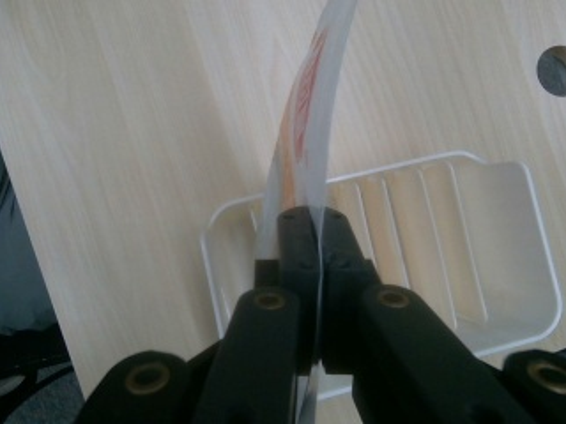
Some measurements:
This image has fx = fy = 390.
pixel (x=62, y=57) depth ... 332 millimeters
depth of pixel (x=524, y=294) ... 291 millimeters
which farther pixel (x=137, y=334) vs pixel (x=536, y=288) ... pixel (x=137, y=334)
